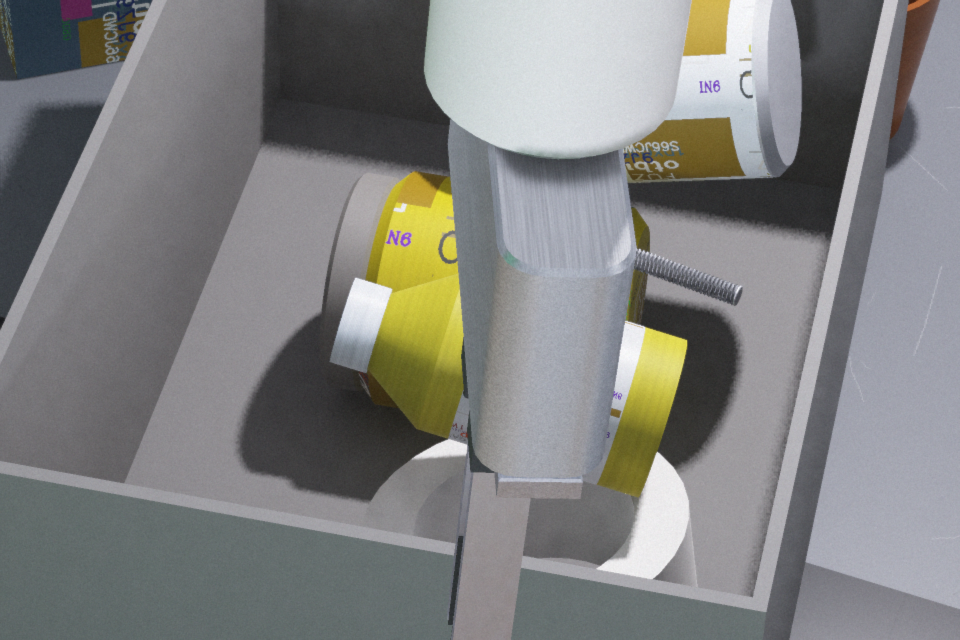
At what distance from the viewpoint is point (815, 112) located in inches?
54.05

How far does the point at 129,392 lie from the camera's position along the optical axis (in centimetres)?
126.0

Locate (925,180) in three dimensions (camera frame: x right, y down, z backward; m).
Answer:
(0.185, -0.058, -1.409)

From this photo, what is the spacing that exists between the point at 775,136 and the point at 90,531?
31.3 centimetres

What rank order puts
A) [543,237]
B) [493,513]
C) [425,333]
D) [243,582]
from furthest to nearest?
1. [425,333]
2. [243,582]
3. [493,513]
4. [543,237]

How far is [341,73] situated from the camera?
141.5 cm

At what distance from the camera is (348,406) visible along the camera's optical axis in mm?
1306

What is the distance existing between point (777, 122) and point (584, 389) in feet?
1.824

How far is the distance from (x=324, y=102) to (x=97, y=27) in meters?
0.102

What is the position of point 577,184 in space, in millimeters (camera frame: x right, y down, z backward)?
(20, -27, -688)

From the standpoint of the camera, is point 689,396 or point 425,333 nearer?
point 425,333

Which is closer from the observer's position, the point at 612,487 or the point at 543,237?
the point at 543,237

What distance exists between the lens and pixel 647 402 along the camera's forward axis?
3.704 feet

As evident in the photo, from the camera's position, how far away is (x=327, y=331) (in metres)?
1.255

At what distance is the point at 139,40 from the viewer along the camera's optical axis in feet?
3.937

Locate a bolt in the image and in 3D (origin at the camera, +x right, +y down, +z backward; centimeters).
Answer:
(687, 277), at (7.5, -1.5, -122.2)

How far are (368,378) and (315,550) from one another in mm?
222

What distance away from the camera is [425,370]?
3.713ft
